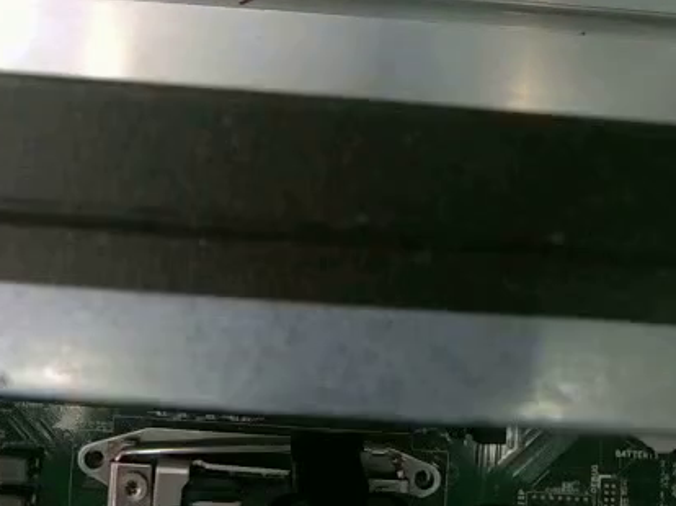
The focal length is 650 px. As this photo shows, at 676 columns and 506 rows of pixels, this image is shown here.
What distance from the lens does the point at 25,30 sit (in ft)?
0.661

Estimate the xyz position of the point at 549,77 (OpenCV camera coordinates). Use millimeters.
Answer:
(71, -59, 219)

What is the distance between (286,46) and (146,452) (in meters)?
0.133

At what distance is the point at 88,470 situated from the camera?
0.181 metres

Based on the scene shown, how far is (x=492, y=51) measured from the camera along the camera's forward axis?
21.8 centimetres

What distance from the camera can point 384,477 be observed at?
0.616ft

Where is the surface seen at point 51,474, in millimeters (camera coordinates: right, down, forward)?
(-81, 63, 180)

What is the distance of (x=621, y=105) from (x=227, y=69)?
13.2cm

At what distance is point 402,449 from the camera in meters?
0.191

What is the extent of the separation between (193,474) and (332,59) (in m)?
0.135

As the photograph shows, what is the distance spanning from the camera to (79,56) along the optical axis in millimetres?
204

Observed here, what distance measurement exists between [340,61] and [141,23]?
2.65 inches

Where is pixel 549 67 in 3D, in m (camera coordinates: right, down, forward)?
(0.071, -0.062, 0.219)

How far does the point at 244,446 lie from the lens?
0.184 meters

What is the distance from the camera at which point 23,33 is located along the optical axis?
0.201 m

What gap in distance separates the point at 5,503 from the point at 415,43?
0.609ft

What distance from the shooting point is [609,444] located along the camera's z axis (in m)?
0.197

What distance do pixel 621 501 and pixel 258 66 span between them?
0.566 feet
